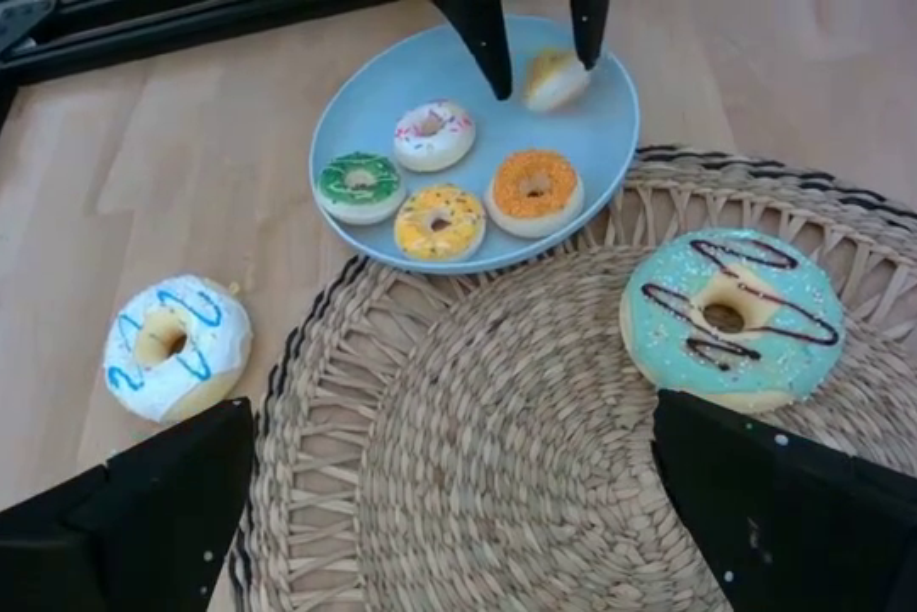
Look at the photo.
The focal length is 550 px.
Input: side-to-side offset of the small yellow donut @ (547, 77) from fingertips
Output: Right by 7.2 cm
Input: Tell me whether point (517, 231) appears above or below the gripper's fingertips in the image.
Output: Above
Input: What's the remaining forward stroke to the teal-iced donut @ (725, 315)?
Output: About 13.3 cm
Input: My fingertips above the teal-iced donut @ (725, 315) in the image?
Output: No
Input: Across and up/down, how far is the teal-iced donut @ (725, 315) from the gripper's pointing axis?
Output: Right by 13.5 cm, down by 2.9 cm
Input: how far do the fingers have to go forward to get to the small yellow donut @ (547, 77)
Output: About 23.3 cm
